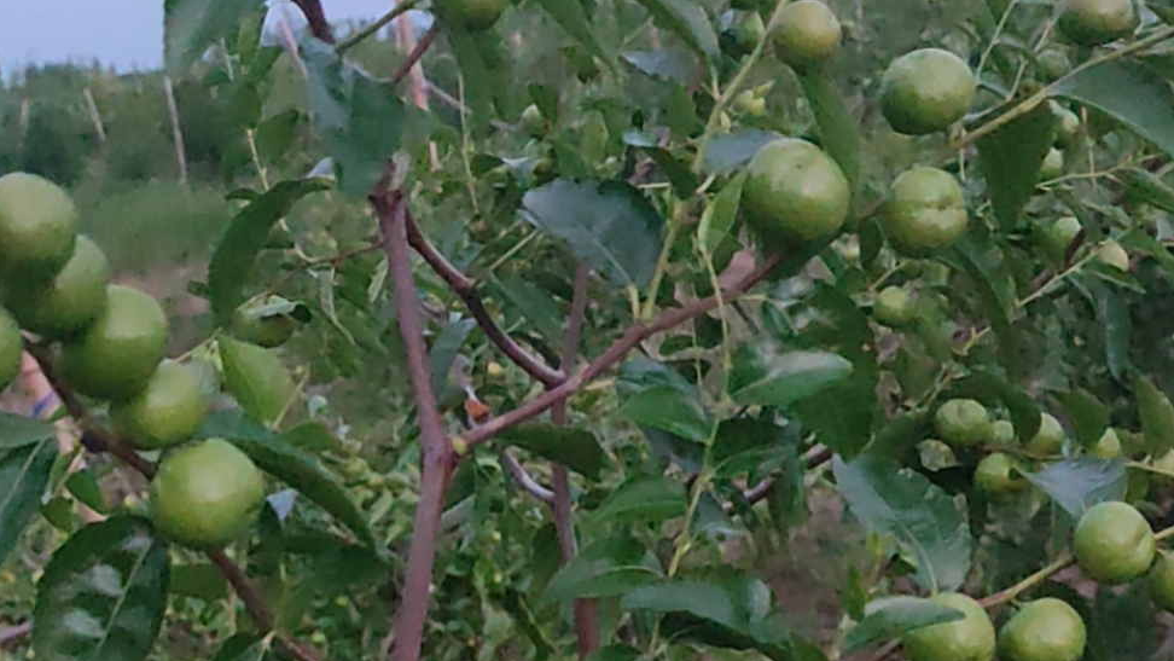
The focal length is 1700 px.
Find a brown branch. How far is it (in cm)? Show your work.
Position in the image: (620, 354)
Opposite edges: (459, 447), (779, 256)
Span in pixels = √((779 − 459)² + (447 − 256)²) = 373 px
True span ≈ 12.3 cm
Distance = focal length × true span / span in pixels = 1700 × 12.3 / 373 = 56.1 cm
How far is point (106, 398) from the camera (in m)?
0.437
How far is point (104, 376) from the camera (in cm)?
42.6
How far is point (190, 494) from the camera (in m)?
0.435
